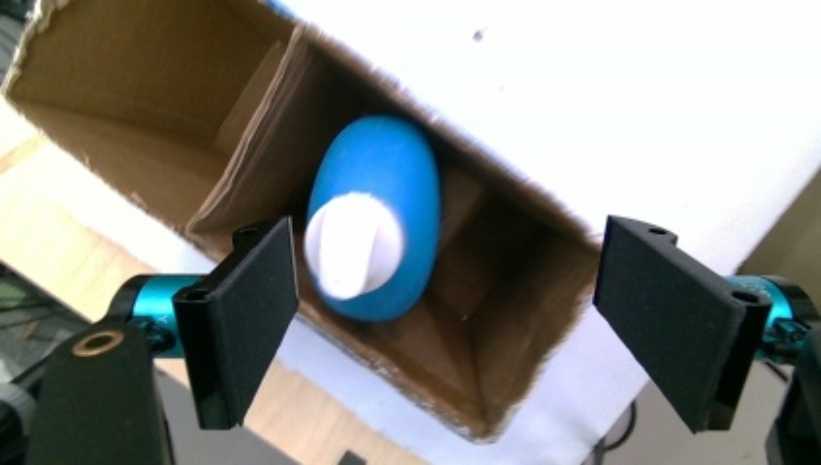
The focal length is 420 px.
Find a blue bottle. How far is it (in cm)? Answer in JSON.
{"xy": [397, 185], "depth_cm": 15.6}
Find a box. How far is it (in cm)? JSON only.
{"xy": [173, 88], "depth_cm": 26.5}
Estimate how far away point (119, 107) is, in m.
0.234
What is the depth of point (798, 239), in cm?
43.4
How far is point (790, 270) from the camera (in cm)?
43.5
